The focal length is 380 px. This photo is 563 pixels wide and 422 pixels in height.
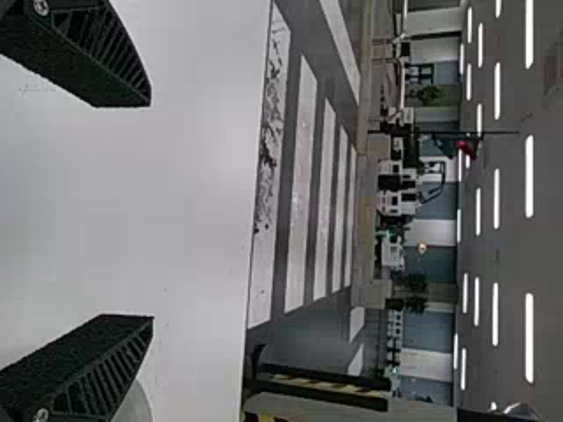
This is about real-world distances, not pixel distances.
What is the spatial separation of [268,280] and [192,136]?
7.884 feet

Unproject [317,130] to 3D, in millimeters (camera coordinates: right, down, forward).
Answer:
(377, -830, 3946)

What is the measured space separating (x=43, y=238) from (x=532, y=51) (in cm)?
737.0

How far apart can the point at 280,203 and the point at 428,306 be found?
40.417 ft

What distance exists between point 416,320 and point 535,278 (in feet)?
29.26

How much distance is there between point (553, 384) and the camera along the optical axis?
4490 mm

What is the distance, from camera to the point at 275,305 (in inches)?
115.32

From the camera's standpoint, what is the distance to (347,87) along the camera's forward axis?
5453 millimetres

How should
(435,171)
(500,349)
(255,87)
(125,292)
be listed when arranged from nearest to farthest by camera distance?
(125,292) → (255,87) → (500,349) → (435,171)

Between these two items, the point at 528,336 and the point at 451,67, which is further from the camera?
the point at 451,67

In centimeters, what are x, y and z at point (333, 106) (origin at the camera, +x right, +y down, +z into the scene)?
(63.8, -128.1, 464.6)

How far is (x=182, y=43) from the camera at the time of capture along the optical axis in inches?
16.64

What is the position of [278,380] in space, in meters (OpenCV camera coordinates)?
(-0.017, 1.278, 2.874)

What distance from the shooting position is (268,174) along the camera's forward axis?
8.880 ft

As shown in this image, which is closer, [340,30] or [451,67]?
[340,30]

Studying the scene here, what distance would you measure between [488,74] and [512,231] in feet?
15.22

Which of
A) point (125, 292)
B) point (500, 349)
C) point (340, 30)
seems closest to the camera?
point (125, 292)

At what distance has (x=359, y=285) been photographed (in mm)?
6600

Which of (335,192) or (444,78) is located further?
(444,78)

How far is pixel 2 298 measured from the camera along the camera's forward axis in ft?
0.81

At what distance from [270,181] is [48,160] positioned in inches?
98.22

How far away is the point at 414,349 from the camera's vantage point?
13511 millimetres

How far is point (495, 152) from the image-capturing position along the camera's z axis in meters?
8.29
